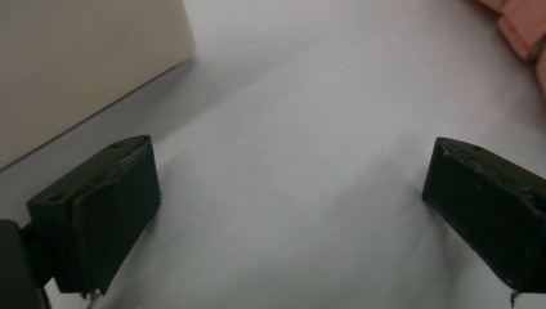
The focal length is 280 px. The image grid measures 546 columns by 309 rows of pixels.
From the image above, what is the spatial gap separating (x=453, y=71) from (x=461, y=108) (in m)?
0.020

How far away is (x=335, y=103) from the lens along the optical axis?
0.116 metres

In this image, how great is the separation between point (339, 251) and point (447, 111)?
0.077 metres

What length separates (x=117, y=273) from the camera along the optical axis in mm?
83

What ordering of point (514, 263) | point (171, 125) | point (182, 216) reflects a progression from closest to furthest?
point (514, 263) → point (182, 216) → point (171, 125)

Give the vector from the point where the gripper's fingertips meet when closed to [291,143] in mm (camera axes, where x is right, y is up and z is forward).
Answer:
(2, 0, 1)

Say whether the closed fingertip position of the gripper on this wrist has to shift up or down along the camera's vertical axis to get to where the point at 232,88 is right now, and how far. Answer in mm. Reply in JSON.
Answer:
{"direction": "up", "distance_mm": 23}

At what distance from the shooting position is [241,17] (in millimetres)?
133

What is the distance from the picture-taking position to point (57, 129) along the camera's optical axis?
10.4cm

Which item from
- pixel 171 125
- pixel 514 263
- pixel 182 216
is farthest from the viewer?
pixel 171 125

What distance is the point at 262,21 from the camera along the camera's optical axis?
0.435 ft

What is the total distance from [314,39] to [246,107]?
0.049m

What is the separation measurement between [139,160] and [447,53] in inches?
5.51

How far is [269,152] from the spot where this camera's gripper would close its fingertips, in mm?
7

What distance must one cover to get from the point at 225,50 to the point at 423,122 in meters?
0.090

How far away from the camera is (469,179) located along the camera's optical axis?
0.073m

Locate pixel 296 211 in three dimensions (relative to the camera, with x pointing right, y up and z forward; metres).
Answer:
(0.008, -0.020, 0.098)

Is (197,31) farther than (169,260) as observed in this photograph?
Yes

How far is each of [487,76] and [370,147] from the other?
0.232 ft

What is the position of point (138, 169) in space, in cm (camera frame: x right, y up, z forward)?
(-3.6, -0.4, 7.4)

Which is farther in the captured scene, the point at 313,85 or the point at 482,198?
the point at 313,85

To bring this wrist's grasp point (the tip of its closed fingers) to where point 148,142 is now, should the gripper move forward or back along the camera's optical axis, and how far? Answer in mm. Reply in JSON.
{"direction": "back", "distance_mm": 28}

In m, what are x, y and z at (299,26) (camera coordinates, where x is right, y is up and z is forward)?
(0.012, 0.061, 0.133)

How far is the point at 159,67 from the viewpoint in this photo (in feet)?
0.373

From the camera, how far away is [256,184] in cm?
10.2

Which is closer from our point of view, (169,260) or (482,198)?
(482,198)

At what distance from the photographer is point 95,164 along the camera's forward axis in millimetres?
66
